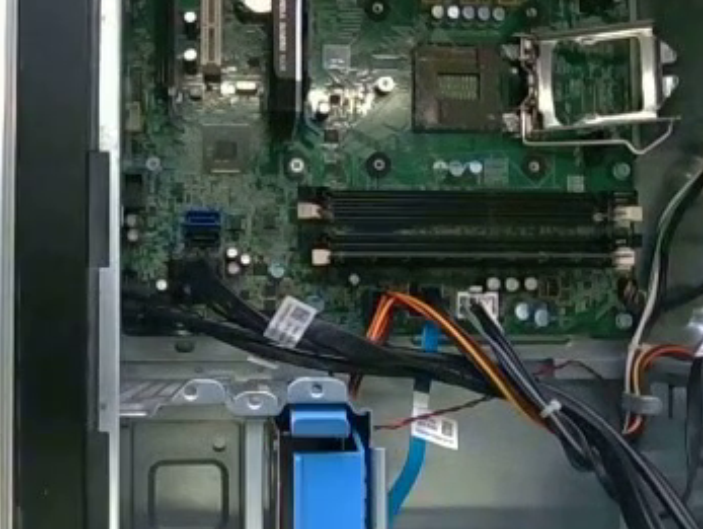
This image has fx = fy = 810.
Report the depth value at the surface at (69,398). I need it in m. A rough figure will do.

~0.21 metres.

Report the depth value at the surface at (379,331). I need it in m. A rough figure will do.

~0.34 metres.

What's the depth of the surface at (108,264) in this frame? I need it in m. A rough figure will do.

~0.22 metres.

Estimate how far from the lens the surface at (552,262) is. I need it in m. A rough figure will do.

~0.38 metres.

